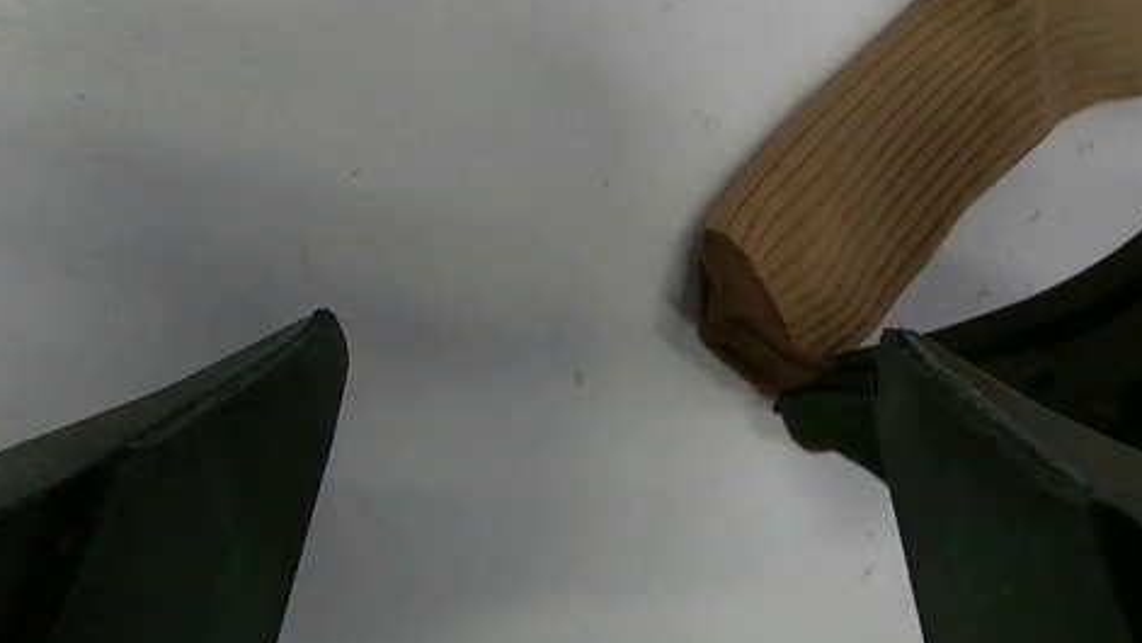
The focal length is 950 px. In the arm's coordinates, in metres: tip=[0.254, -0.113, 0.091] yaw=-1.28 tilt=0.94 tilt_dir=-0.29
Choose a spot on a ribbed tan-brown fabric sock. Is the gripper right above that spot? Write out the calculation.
Ribbed tan-brown fabric sock: at (1087, 1)
Spot straight below the gripper: (397, 266)
Error right in the picture ≈ 0.250 m
Error up in the picture ≈ 0.074 m
Picture right, in the arm's axes = (cos(yaw), sin(yaw)) = (cos(-1.28), sin(-1.28)) = (0.287, -0.958)
Picture up, in the arm's axes = (-sin(yaw), cos(yaw)) = (0.958, 0.287)
Move = error right × picture right + error up × picture up = 0.250 × (0.287, -0.958) + 0.074 × (0.958, 0.287) = (0.143, -0.218) m
New position = tip + move = (0.254, -0.113) + (0.143, -0.218) = (0.397, -0.331) m
Length of the move = √(0.143² + (-0.218)²) = 0.261 m
Lined up (within 0.02 m)? 0.261 ≥ 0.02, so no
